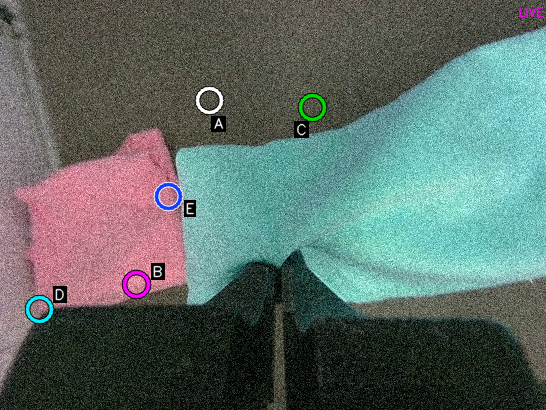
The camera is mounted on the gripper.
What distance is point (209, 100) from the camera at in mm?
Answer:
438
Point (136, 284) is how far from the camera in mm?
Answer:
392
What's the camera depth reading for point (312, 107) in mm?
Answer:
425
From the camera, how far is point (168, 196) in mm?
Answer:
405
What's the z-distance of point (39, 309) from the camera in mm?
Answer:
430
